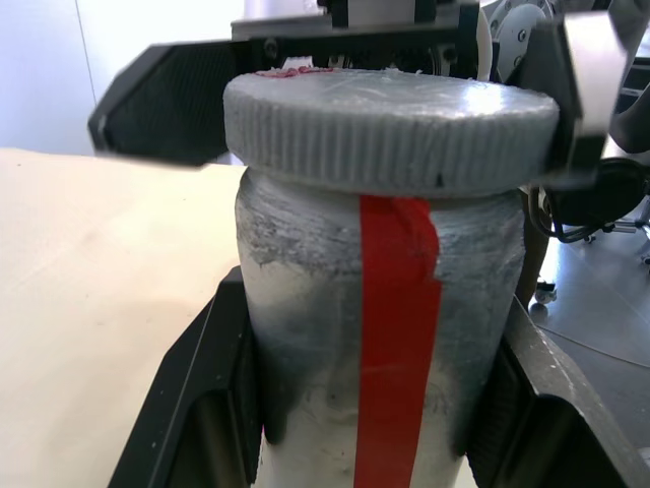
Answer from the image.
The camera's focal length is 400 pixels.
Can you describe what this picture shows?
A close-up of a scuffed grey and white container with a ridged grey lid and a red vertical stripe, between dark gripper fingers, with a pale tabletop on the left and a grey floor on the right.
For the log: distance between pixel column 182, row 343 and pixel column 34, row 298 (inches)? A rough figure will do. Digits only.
12
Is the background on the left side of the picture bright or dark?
It is bright, with a pale surface and a white wall.
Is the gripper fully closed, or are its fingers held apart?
Its fingers are held apart, with a container between them.
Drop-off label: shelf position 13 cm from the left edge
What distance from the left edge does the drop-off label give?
13 cm
